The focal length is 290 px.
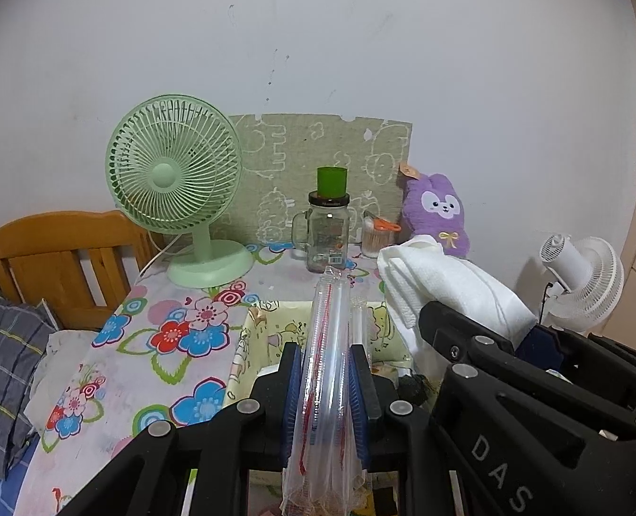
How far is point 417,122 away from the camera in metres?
0.545

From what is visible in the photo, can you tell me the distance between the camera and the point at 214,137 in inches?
13.62

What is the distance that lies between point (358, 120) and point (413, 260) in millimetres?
505

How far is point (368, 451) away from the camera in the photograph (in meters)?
0.062

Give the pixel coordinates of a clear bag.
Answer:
[324, 371]

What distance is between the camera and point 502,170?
0.596 m

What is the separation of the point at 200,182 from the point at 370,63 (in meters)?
0.409

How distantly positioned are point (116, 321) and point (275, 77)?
523mm

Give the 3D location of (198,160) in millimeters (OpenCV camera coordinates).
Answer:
(-158, -132, 349)

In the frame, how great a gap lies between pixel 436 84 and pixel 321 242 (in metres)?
0.426

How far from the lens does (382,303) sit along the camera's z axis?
0.282m

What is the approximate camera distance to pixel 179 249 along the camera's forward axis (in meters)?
0.593

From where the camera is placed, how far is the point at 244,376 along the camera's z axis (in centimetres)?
21.0

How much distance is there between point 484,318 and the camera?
0.106 meters

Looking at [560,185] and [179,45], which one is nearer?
[179,45]

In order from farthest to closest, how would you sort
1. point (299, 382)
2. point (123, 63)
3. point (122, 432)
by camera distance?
point (123, 63)
point (122, 432)
point (299, 382)

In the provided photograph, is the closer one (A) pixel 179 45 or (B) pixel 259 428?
(B) pixel 259 428

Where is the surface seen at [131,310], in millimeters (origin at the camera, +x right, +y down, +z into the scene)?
(-307, 81, 403)
